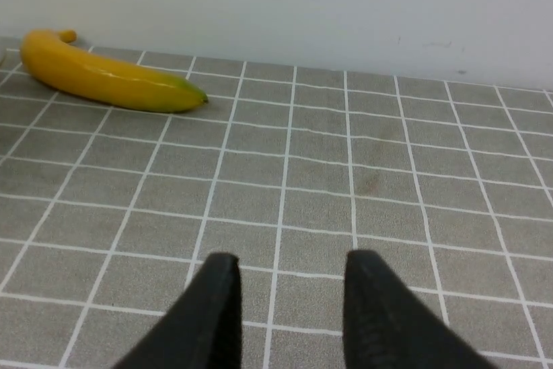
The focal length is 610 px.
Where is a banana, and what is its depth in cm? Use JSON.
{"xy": [113, 81], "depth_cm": 48.7}
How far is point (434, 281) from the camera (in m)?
0.358
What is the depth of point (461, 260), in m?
0.375
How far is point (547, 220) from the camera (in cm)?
41.5
